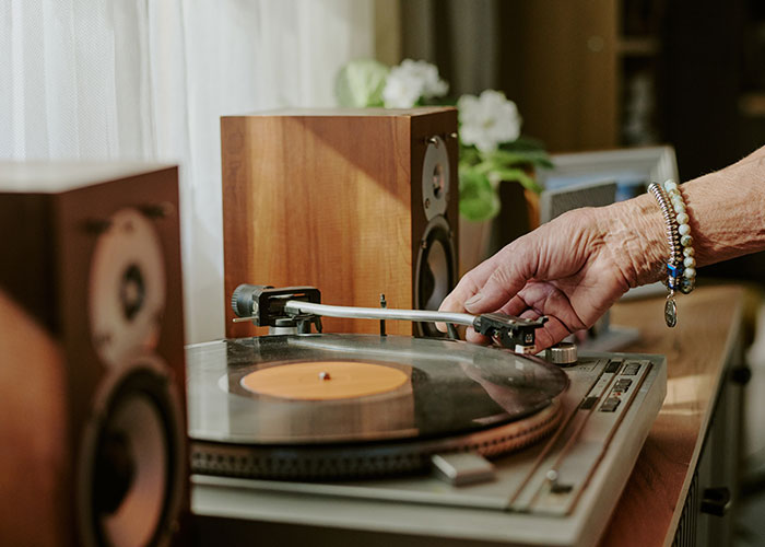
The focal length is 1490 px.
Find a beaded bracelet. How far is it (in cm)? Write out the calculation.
Location: (677, 245)
Edge pixels: (670, 181), (677, 323)
Apparent span = sqrt((677 - 670)**2 + (323 - 181)**2) = 142 px
True span ~ 9.9 cm
Distance from the camera = focal length * true span / apparent span = 1490 * 9.9 / 142 = 103.9 cm
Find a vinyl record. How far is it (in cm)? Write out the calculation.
Location: (364, 391)
Edge pixels: (190, 391), (567, 384)
Apparent span = sqrt((567 - 190)**2 + (391 - 384)**2) = 377 px
True span ~ 21.7 cm
Distance from the camera = focal length * true span / apparent span = 1490 * 21.7 / 377 = 85.8 cm
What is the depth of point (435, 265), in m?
1.11
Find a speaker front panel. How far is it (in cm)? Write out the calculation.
Location: (434, 211)
Edge pixels: (430, 334), (436, 115)
Apparent span = sqrt((436 - 430)**2 + (334 - 115)**2) = 219 px
True span ~ 16.2 cm
Distance from the camera = focal length * true span / apparent span = 1490 * 16.2 / 219 = 110.2 cm
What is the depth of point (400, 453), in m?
0.78
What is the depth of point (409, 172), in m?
1.04
